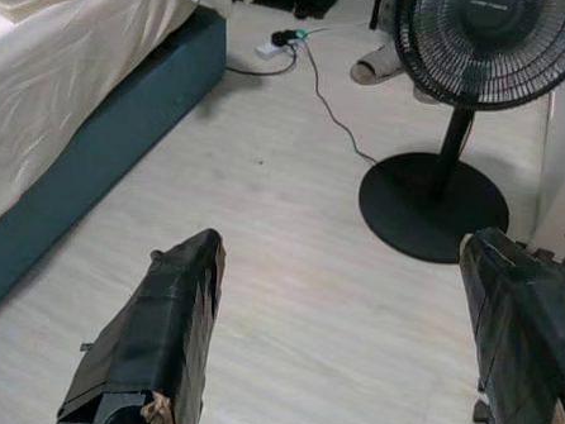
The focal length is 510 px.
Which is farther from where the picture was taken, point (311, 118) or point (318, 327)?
point (311, 118)

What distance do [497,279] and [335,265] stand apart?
96.7 cm

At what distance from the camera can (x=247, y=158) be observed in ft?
4.108

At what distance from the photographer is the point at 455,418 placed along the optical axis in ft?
2.779

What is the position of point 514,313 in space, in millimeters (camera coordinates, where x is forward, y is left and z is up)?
(78, -35, -15)

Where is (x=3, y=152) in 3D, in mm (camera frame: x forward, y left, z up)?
(818, 443, 95)

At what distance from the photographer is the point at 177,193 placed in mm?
1170

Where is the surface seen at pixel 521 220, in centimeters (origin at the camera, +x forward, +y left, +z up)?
(113.4, -53.2, -1.9)

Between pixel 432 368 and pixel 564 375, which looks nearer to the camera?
pixel 564 375

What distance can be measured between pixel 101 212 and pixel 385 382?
68.1 centimetres

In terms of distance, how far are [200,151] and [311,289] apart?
0.473m

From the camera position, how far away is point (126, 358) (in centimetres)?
6.9

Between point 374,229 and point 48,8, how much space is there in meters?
0.739

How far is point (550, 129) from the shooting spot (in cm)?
124.1

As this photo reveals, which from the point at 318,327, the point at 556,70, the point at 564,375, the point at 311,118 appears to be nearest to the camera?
the point at 564,375

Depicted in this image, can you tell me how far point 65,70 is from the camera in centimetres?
87.9

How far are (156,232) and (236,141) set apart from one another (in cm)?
33.8

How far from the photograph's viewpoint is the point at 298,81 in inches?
58.38

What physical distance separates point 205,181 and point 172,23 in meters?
0.359

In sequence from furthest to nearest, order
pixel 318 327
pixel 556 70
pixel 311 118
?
1. pixel 311 118
2. pixel 318 327
3. pixel 556 70

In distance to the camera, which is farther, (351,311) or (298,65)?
(298,65)

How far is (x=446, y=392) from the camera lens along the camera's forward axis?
2.869 feet

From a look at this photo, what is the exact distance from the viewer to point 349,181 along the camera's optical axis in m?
1.211
